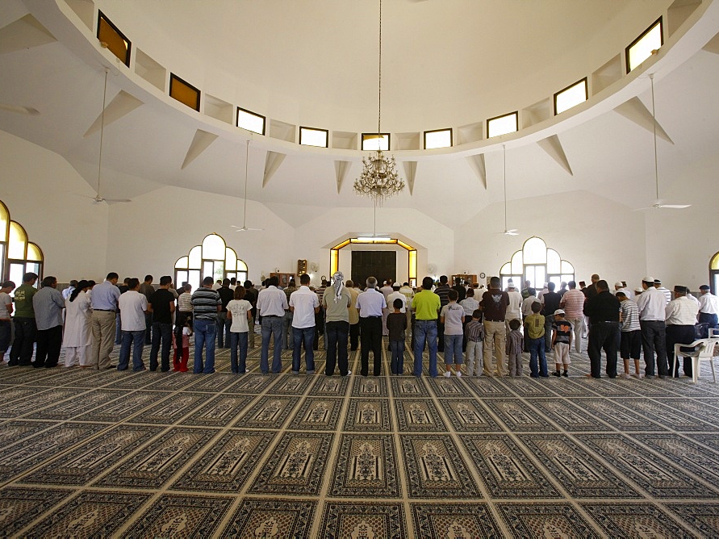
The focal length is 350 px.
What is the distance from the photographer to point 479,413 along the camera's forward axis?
12.1 feet

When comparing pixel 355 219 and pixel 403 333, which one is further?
pixel 355 219

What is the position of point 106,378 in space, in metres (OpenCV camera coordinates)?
(-3.53, 1.52, 5.02)

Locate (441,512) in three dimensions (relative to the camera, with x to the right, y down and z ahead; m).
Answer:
(0.49, 1.44, 2.08)

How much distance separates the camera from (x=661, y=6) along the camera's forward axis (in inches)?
258

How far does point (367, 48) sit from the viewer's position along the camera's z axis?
953 centimetres

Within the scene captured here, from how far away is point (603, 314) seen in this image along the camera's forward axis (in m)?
5.09

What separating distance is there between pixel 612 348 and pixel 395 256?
12329mm

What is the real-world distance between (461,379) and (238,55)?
9.82 meters

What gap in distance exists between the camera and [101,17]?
22.1 feet

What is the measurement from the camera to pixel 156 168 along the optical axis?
10.9 m

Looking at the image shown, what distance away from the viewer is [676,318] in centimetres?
520

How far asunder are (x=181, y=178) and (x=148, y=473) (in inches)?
433

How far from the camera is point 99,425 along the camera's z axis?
3333mm

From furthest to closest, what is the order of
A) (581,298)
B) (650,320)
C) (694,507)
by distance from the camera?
(581,298) > (650,320) > (694,507)

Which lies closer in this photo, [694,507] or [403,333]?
[694,507]

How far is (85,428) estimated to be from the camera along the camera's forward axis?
3279 mm

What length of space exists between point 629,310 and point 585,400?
1993 millimetres

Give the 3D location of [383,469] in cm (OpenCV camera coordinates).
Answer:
(18, 145, 256)

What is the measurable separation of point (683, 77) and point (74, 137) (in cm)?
1355

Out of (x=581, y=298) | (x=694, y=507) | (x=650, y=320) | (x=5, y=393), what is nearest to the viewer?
(x=694, y=507)

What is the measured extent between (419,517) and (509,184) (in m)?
12.2

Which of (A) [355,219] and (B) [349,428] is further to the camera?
(A) [355,219]
